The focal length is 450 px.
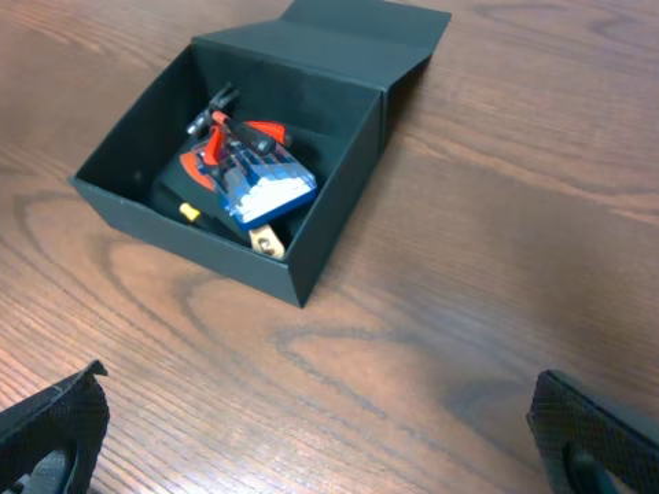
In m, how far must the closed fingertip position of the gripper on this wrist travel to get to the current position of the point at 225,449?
0.256

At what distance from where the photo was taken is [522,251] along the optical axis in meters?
0.381

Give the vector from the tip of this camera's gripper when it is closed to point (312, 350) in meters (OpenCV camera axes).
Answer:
(-0.010, 0.046, 0.252)

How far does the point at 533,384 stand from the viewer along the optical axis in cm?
32.8

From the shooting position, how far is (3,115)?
498 millimetres

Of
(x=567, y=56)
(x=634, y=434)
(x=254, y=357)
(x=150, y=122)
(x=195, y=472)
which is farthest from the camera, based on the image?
(x=567, y=56)

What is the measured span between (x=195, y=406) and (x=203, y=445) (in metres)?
0.028

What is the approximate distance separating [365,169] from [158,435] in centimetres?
27.5

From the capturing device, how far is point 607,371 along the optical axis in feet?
1.083

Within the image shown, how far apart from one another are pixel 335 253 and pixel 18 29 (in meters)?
0.555

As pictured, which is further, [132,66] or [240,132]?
[132,66]

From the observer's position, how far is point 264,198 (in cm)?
36.4

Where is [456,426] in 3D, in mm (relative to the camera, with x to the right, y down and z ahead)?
(89, 126, 316)

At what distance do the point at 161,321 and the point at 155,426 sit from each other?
0.082 metres

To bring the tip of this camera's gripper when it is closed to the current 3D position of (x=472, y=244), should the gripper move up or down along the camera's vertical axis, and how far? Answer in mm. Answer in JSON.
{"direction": "up", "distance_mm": 36}

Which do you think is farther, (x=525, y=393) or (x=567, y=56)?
(x=567, y=56)

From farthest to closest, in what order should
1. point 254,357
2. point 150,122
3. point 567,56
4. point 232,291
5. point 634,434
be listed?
point 567,56 → point 150,122 → point 232,291 → point 254,357 → point 634,434

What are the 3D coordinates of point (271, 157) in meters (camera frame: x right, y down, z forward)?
(-0.051, -0.078, 0.387)

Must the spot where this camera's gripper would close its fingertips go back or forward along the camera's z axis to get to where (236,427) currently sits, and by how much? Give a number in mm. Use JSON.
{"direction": "forward", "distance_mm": 227}

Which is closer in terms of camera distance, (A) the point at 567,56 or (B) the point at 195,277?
(B) the point at 195,277

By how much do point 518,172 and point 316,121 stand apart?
19.8 cm

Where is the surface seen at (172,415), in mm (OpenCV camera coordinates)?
(-117, 125, 328)

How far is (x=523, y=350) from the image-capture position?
340mm

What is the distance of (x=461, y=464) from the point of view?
304 mm

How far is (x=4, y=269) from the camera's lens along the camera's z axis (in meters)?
0.397

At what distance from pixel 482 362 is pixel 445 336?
0.032 meters

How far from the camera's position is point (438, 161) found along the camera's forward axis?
1.421 feet
